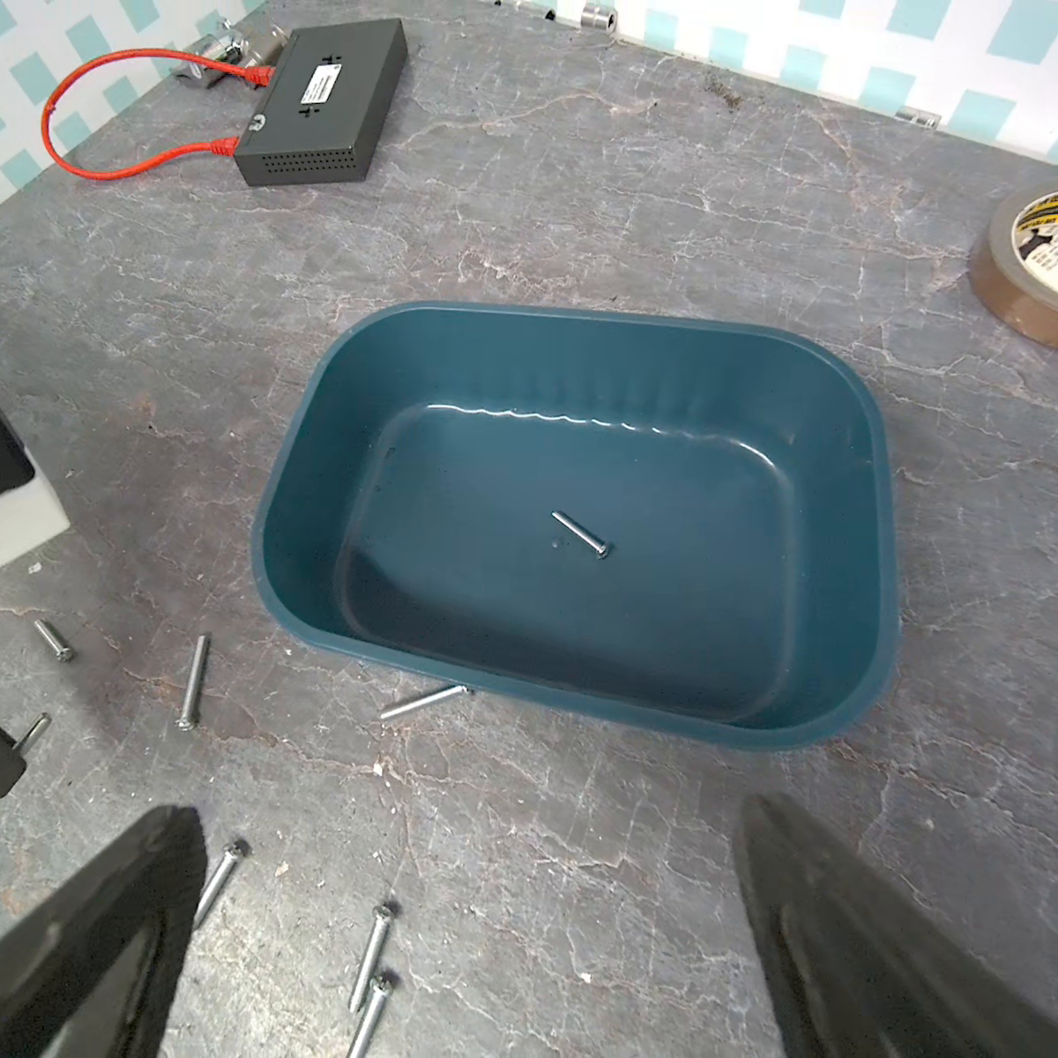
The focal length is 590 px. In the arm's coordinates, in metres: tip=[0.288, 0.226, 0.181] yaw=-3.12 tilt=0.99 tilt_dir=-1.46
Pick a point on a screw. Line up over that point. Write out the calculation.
Screw: at (384, 912)
Where the gripper would land: (532, 864)
Gap right in the picture ≈ -0.060 m
Gap up in the picture ≈ -0.016 m
Picture right, in the arm's axes = (cos(yaw), sin(yaw)) = (cos(-3.12), sin(-3.12)) = (-1.000, -0.022)
Picture up, in the arm's axes = (-sin(yaw), cos(yaw)) = (0.022, -1.000)
Move = gap right × picture right + gap up × picture up = -0.060 × (-1.000, -0.022) + (-0.016) × (0.022, -1.000) = (0.060, 0.017) m
Target = tip + move = (0.288, 0.226) + (0.060, 0.017) = (0.348, 0.243) m
Length of the move = √(0.060² + 0.017²) = 0.062 m
Lined up before the move (within 0.02 m)? 0.062 ≥ 0.02, so no
